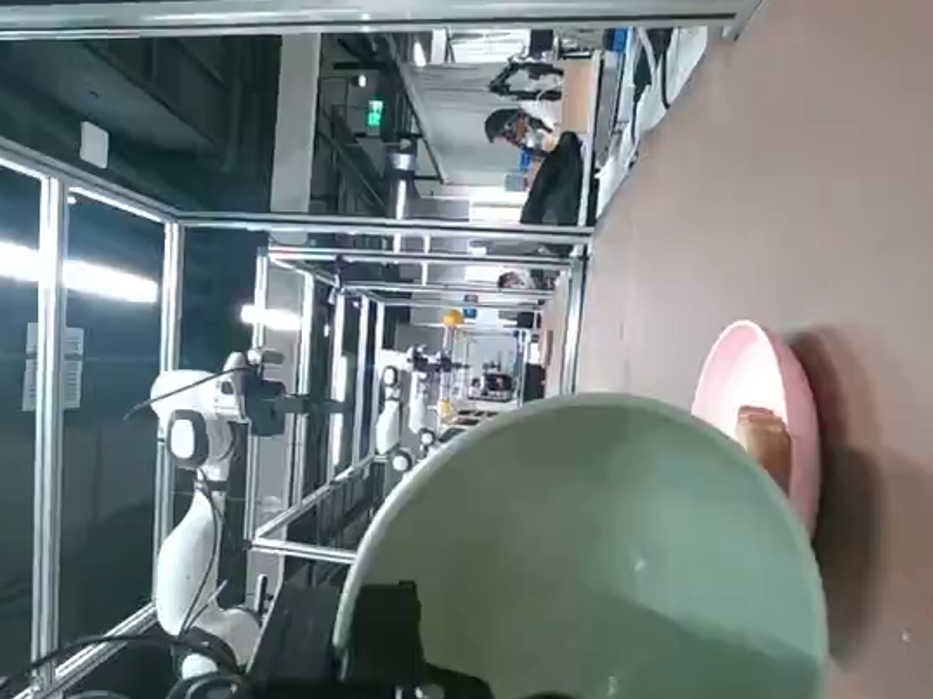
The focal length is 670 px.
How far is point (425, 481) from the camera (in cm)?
15.1
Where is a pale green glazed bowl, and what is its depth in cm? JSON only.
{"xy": [599, 550], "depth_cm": 17.6}
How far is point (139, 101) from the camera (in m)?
3.577
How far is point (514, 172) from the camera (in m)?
5.164
